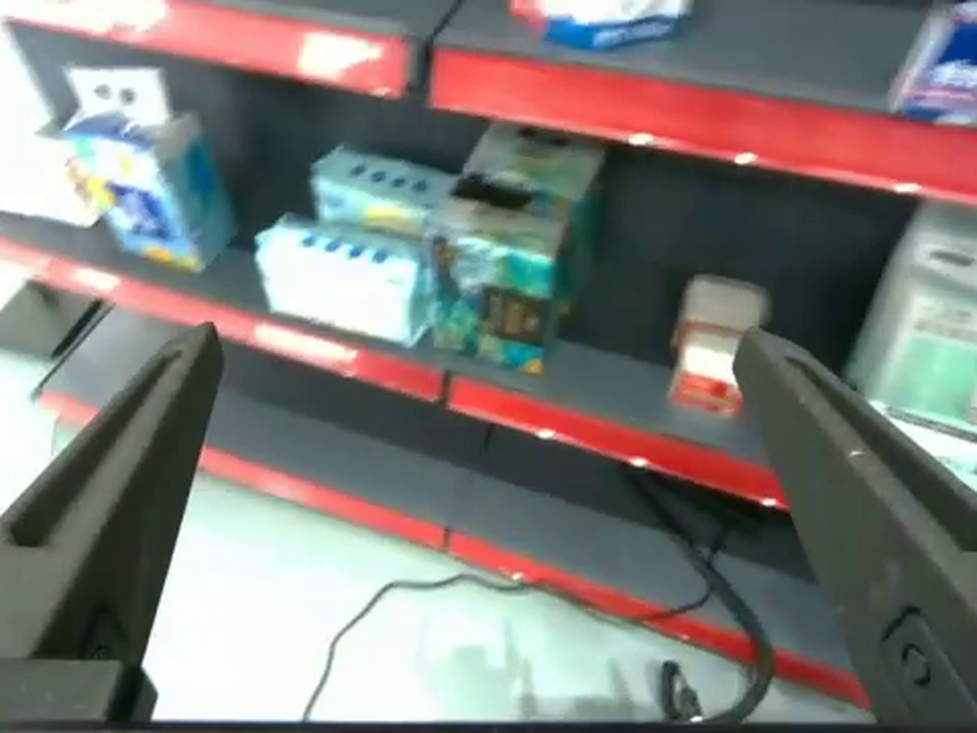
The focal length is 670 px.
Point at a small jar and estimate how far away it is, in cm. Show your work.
Pixel: (717, 349)
Opposite edges: (699, 407), (731, 280)
Span in the image = √((731 − 699)² + (407 − 280)²) = 131 px
Real span ≈ 15.0 cm
Depth = focal length × real span / span in the image = 670 × 15.0 / 131 = 76.7 cm
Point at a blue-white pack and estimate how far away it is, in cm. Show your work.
Pixel: (353, 257)
Opposite edges: (334, 327), (356, 228)
Span in the image = √((356 − 334)² + (327 − 228)²) = 101 px
Real span ≈ 12.0 cm
Depth = focal length × real span / span in the image = 670 × 12.0 / 101 = 79.6 cm
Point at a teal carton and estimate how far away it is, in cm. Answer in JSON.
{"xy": [507, 257], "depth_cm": 64.5}
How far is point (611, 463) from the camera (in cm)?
109.3
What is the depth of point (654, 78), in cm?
43.4
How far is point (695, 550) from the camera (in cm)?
100.3
